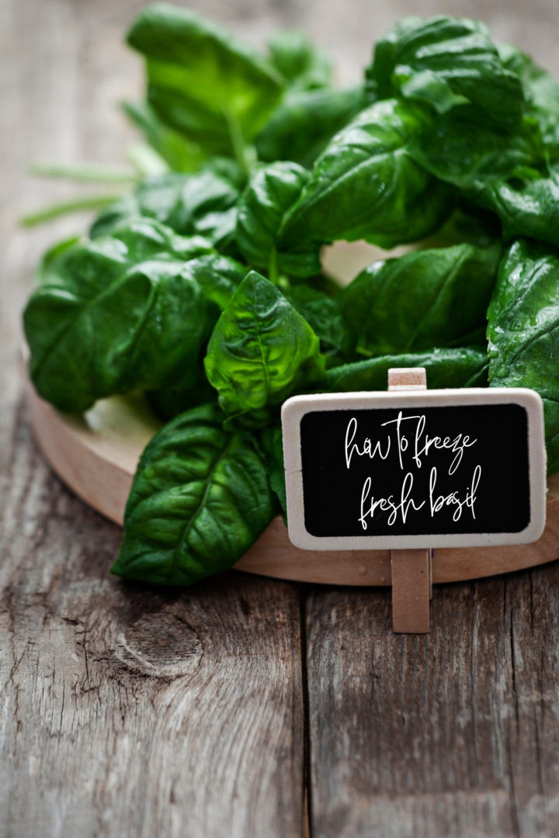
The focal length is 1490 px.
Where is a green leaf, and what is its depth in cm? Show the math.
Position in the image: (119, 316)
Edge pixels: (33, 381), (210, 245)
Size in pixels = sqrt((210 - 33)^2 + (381 - 245)^2) = 223 px
Real size: about 6.7 cm
Distance from the camera = focal length * real size / size in pixels = 1490 * 6.7 / 223 = 44.8 cm
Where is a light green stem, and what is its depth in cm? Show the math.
Position in the image: (82, 171)
Edge pixels: (29, 167), (137, 178)
Size in pixels = sqrt((137 - 29)^2 + (178 - 167)^2) = 109 px
Real size: about 4.5 cm
Distance from the camera = focal length * real size / size in pixels = 1490 * 4.5 / 109 = 61.5 cm
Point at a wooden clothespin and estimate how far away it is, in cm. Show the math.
Position in the image: (415, 558)
Edge pixels: (403, 367), (413, 631)
Size in pixels = sqrt((413 - 403)^2 + (631 - 367)^2) = 264 px
Real size: about 7.3 cm
Distance from the camera = focal length * real size / size in pixels = 1490 * 7.3 / 264 = 41.2 cm
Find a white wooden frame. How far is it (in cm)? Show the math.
Position in the image: (412, 400)
Edge pixels: (286, 471), (543, 458)
Size in pixels = sqrt((543 - 286)^2 + (471 - 458)^2) = 257 px
Real size: about 6.7 cm
Distance from the camera = focal length * real size / size in pixels = 1490 * 6.7 / 257 = 38.8 cm
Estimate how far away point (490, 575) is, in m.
0.437
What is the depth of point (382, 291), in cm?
44.1
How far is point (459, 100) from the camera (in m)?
0.458
